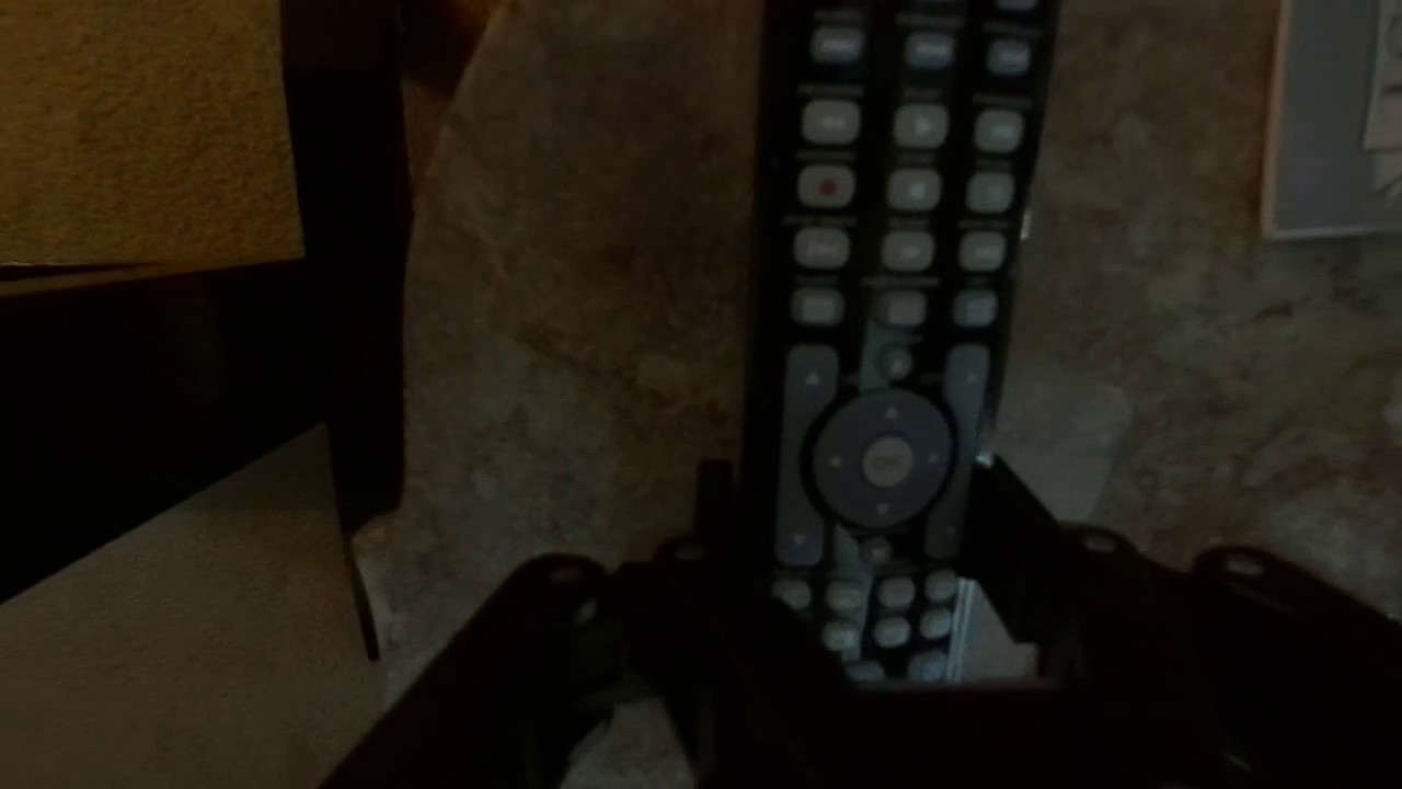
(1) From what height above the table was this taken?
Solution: approximately 19.7 centimetres
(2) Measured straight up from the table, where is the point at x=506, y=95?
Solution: approximately 0.0 centimetres
